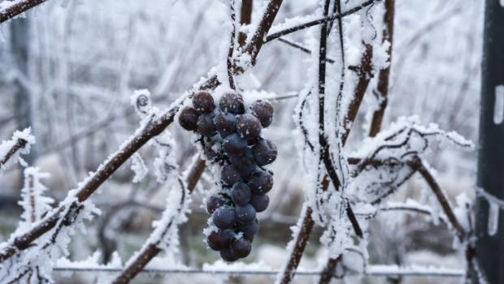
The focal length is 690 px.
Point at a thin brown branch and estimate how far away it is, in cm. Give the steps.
Position in the image: (439, 196)
Opposite edges: (414, 157), (464, 239)
Size in the image = √((464 − 414)² + (239 − 157)²) = 96 px
Actual size ≈ 7.0 cm
Distance from the camera = focal length × actual size ÷ size in the image = 690 × 7.0 ÷ 96 = 50.3 cm
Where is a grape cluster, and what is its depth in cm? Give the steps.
Position in the image: (236, 165)
Opposite edges: (228, 92), (242, 256)
Size in the image = √((242 − 228)² + (256 − 92)²) = 165 px
Actual size ≈ 8.5 cm
Distance from the camera = focal length × actual size ÷ size in the image = 690 × 8.5 ÷ 165 = 35.5 cm
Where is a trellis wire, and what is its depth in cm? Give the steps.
Position in the image: (304, 272)
Opposite edges: (54, 268), (463, 272)
Size in the image = √((463 − 54)² + (272 − 268)²) = 409 px
Actual size ≈ 30.6 cm
Distance from the camera = focal length × actual size ÷ size in the image = 690 × 30.6 ÷ 409 = 51.6 cm
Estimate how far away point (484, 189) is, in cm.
49.4
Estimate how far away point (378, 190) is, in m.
0.491
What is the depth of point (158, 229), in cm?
46.2
